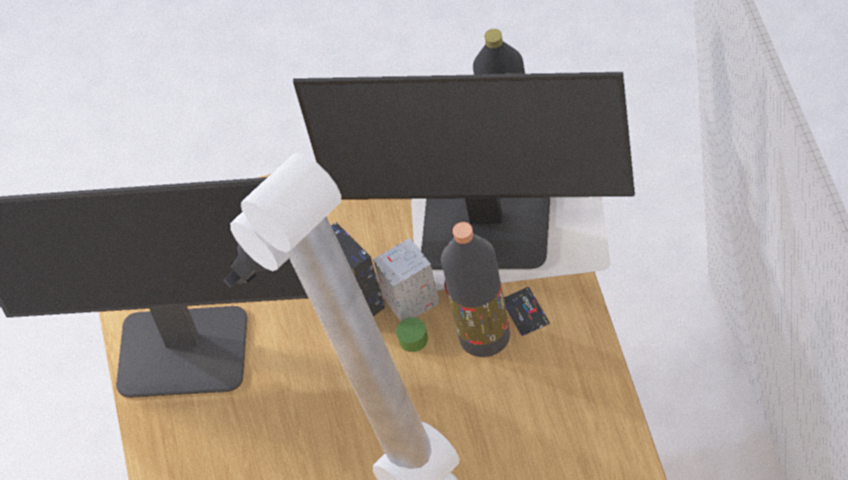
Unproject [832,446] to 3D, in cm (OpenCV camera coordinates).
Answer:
(69.1, 34.9, 373.7)

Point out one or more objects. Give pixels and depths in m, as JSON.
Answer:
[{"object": "cylinder", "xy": [412, 334], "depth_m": 3.713}, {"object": "box", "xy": [406, 280], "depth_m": 3.674}]

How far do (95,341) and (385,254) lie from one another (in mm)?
1219

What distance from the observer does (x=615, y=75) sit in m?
3.46

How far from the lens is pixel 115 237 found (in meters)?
3.50

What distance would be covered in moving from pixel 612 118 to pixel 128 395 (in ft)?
3.10

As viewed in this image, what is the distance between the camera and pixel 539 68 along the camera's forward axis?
16.355 ft

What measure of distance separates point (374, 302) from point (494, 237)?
9.66 inches

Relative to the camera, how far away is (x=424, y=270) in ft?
12.08

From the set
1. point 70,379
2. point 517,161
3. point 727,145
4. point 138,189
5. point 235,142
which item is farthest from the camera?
point 235,142

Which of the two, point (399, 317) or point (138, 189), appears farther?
point (399, 317)

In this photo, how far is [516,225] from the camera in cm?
383.5

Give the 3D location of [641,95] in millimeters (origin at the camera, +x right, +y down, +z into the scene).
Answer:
(482, -321, 4902)

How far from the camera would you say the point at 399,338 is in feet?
12.18

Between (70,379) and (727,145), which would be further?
(70,379)

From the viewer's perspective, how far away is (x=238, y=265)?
329.7cm

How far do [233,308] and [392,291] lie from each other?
0.30 metres

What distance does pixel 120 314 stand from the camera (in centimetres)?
385.5
